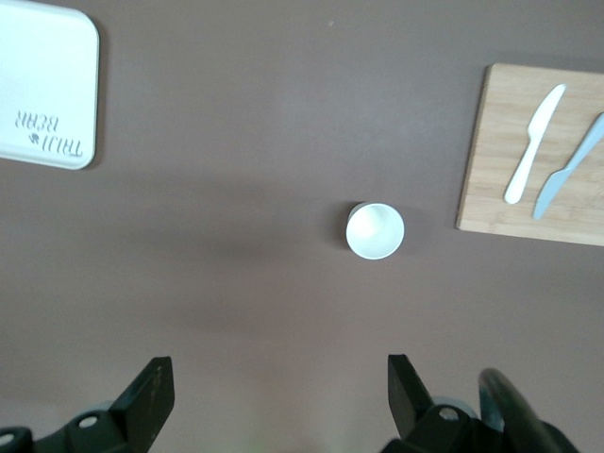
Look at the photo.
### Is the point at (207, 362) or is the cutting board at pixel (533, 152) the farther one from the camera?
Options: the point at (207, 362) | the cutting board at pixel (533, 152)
the point at (207, 362)

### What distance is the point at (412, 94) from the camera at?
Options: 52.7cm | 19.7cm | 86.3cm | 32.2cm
52.7cm

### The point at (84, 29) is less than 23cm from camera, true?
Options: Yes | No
No

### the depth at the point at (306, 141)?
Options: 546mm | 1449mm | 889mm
546mm

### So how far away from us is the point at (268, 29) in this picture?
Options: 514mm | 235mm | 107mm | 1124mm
514mm

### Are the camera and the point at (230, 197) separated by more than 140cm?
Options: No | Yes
No

